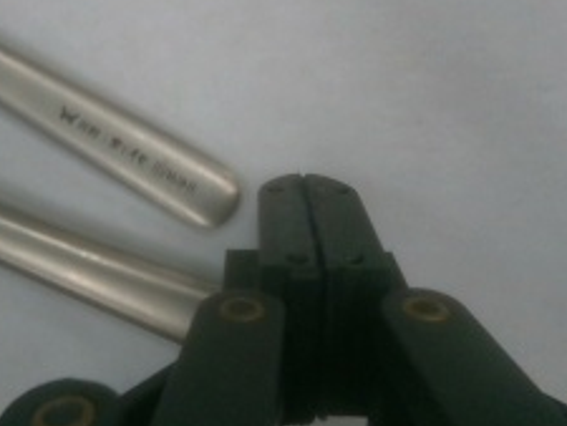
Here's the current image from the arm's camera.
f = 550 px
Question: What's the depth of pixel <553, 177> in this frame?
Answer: 4.6 inches

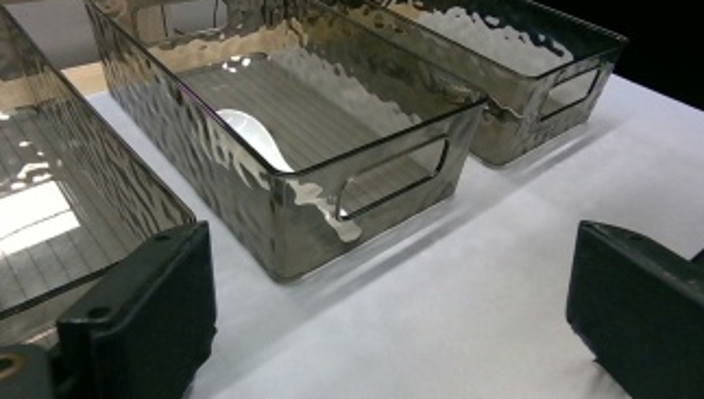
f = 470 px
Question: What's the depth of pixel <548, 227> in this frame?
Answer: 12.5 inches

